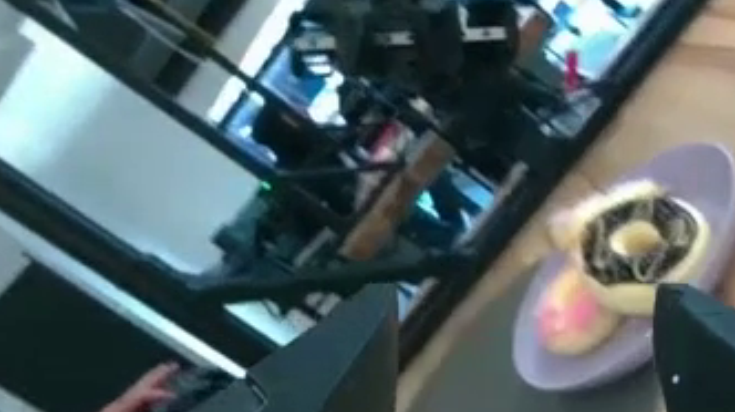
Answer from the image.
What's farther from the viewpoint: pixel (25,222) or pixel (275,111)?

pixel (275,111)

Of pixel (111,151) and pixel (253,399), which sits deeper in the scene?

pixel (111,151)

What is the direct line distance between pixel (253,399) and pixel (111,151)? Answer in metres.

3.51

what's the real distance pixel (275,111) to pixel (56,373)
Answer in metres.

1.44

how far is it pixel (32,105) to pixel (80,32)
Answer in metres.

1.04

